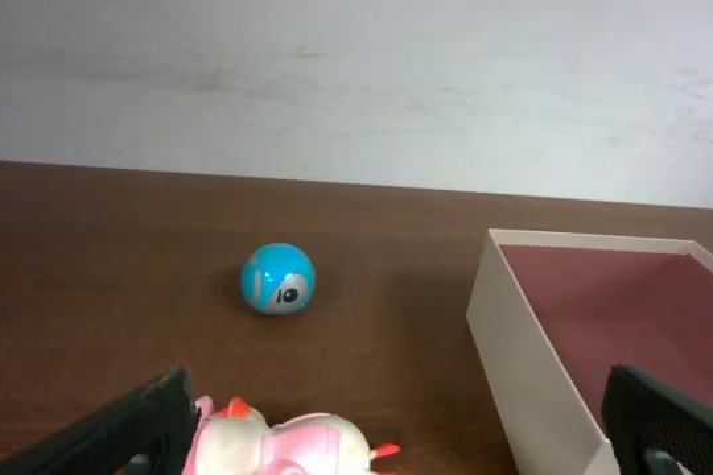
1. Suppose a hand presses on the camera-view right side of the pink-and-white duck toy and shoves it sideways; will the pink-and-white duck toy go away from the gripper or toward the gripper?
Away from the gripper.
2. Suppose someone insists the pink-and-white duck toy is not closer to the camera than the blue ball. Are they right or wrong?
Wrong.
